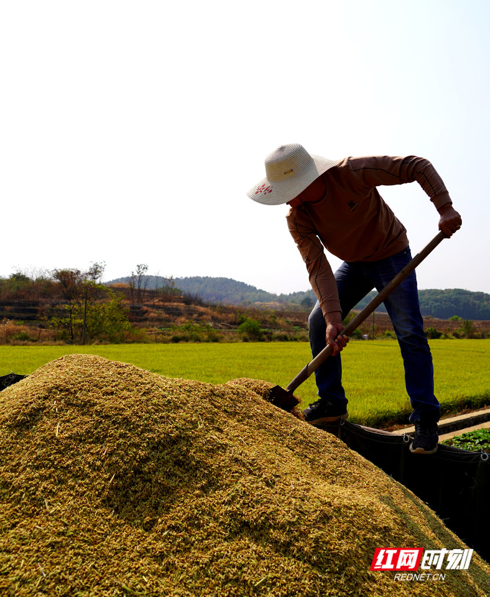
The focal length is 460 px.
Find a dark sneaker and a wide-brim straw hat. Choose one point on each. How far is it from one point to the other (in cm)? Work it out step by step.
Dark sneaker: pixel (324, 412), depth ≈ 273.9 cm
Wide-brim straw hat: pixel (288, 174), depth ≈ 237.2 cm
Gap in the image plane ≈ 135.3 cm
Depth gap = 273.9 - 237.2 = 36.7 cm
Straight-line distance = sqrt(gap in the image plane^2 + depth gap^2) = sqrt(135.3^2 + 36.7^2) = 140.2 cm
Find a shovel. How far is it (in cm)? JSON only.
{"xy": [351, 326], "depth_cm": 259.1}
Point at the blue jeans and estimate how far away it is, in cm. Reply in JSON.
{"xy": [402, 324], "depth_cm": 244.9}
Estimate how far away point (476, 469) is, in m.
2.120
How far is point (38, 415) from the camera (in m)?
1.789
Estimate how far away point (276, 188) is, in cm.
240.4
